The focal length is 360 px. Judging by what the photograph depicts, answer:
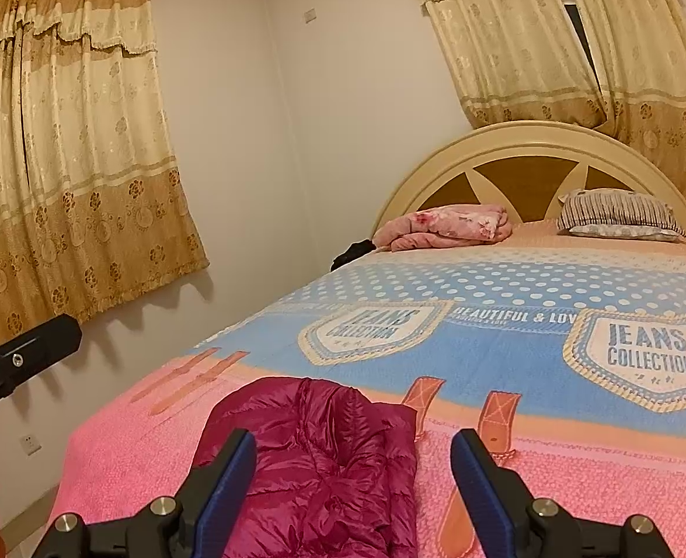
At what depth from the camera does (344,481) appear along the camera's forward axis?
0.263 metres

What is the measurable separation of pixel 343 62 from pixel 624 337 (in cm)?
219.3

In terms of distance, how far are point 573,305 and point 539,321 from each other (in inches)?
4.89

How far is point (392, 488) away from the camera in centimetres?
25.9

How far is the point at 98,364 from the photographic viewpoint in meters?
1.261

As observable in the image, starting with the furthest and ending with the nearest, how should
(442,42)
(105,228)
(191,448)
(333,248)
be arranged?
(333,248)
(442,42)
(105,228)
(191,448)

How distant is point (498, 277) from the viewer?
952 mm

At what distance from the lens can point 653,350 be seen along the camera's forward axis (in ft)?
1.453

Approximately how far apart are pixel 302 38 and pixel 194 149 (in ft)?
3.813

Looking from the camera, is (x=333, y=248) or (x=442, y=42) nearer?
(x=442, y=42)

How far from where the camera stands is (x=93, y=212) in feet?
4.092

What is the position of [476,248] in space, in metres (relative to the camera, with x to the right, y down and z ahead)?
(0.513, -0.129, 1.327)

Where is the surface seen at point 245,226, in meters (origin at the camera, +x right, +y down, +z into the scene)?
(-0.563, -0.313, 2.034)

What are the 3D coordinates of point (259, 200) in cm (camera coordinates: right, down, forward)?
(-50.5, -49.1, 213.1)

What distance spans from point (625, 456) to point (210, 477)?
0.427 m

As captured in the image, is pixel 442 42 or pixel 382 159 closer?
pixel 442 42

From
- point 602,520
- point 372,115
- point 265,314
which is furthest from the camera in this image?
point 372,115

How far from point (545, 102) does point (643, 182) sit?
0.631 meters

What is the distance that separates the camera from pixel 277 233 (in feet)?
7.372

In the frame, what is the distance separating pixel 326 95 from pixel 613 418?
233.6 cm

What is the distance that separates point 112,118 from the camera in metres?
1.298

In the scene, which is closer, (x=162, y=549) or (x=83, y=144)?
(x=162, y=549)

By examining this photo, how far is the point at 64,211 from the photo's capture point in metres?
1.125
